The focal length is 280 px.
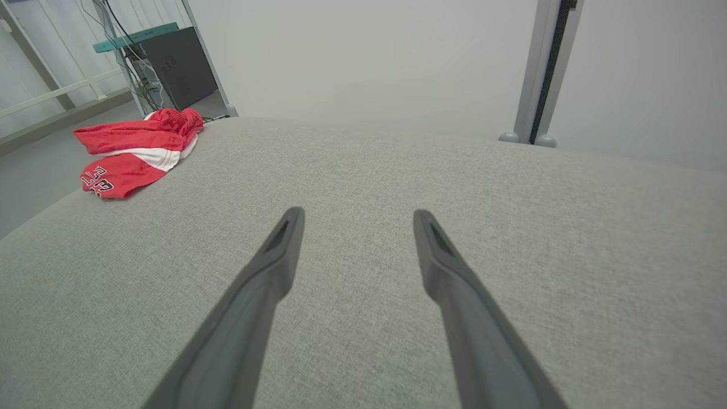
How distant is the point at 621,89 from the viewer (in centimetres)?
45.2

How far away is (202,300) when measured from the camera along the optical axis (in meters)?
0.210

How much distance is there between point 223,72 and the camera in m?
0.955

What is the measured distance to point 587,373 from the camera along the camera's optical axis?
13.7 cm

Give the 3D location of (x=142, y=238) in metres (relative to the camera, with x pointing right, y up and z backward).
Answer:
(-0.226, -0.038, -0.281)

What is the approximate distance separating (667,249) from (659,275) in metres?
0.030

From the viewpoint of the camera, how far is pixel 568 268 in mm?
184

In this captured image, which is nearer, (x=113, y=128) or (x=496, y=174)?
(x=496, y=174)

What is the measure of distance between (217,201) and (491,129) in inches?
22.02

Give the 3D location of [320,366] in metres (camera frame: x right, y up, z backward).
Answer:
(-0.024, -0.097, -0.162)

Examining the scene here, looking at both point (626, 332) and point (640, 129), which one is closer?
point (626, 332)

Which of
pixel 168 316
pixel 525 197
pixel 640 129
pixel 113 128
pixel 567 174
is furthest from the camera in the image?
pixel 640 129

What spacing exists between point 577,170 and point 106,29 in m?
2.303

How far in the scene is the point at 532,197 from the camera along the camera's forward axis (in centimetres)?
24.4

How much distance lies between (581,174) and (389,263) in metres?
0.219

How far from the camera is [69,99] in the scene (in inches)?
84.79

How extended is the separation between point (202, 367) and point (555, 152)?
0.377 m

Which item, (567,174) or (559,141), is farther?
(559,141)

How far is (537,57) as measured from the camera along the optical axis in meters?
0.488

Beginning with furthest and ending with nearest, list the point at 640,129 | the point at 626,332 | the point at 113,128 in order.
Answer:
the point at 640,129 > the point at 113,128 > the point at 626,332

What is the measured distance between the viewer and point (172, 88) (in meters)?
1.757

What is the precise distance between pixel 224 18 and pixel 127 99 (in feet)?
7.521

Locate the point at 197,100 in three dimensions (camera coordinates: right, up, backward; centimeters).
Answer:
(-115.4, 71.8, -192.8)
